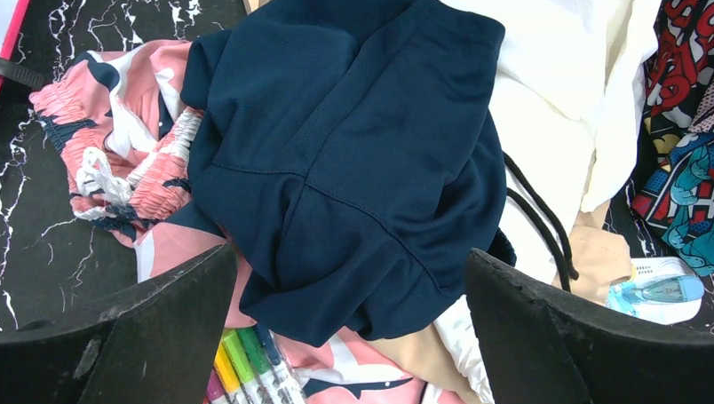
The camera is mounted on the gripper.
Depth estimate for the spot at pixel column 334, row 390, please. around 30.2 cm
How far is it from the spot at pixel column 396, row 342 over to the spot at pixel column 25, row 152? around 31.8 cm
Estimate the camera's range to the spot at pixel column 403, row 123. around 25.6 cm
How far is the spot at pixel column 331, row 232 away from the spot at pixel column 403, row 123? around 9.3 cm
